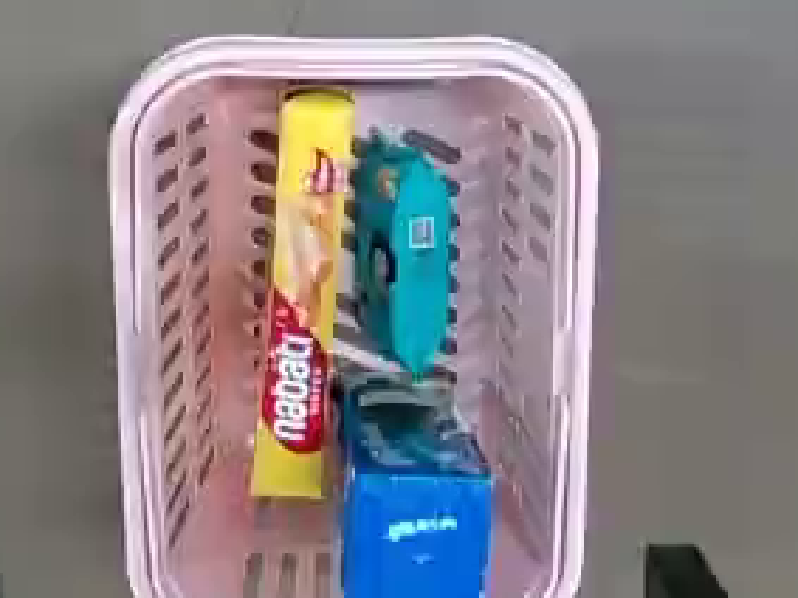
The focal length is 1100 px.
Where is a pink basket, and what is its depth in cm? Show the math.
Position in the image: (142, 427)
Edges: (117, 352), (590, 352)
Apparent span = 590 − 117 = 473 px
True span ≈ 19.8 cm
Depth = focal length × true span ÷ apparent span = 1100 × 19.8 ÷ 473 = 46.0 cm
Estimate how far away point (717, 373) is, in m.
0.624
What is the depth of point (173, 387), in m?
0.506
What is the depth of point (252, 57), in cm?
43.6
